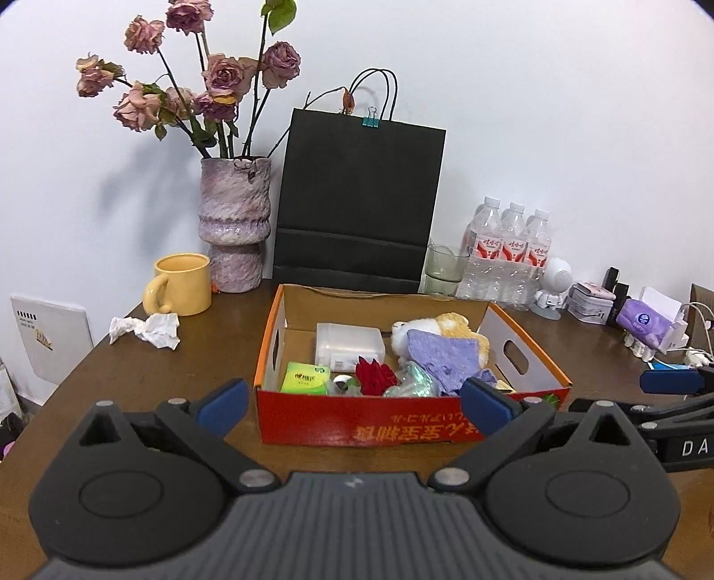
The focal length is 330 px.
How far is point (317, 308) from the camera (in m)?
0.483
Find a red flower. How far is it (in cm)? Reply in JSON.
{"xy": [375, 377], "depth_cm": 33.4}
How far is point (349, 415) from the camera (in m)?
0.277
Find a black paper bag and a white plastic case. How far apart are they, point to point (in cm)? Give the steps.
Black paper bag: pixel (357, 201), depth ≈ 52.7 cm
White plastic case: pixel (348, 344), depth ≈ 40.1 cm
Offset in the image plane ≈ 21.3 cm
Depth offset = 52.7 - 40.1 = 12.6 cm
Distance = √(offset in the image plane² + depth offset²) = √(21.3² + 12.6²) = 24.7 cm
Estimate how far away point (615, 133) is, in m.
0.569
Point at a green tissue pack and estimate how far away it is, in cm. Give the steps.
Position in the image: (306, 378)
Edge pixels: (284, 376), (329, 381)
Apparent size = √((329 - 284)² + (381 - 376)²) = 45 px
True size ≈ 5.0 cm
Distance from the camera = focal length × true size / apparent size = 330 × 5.0 / 45 = 36.7 cm
